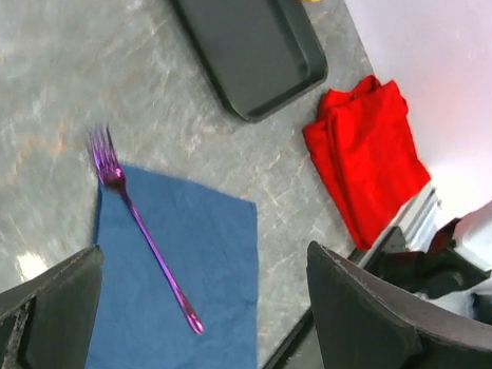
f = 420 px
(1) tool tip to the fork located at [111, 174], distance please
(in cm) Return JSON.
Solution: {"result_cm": 23.9}
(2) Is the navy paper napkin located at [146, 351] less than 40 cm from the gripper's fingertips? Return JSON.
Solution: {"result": true}
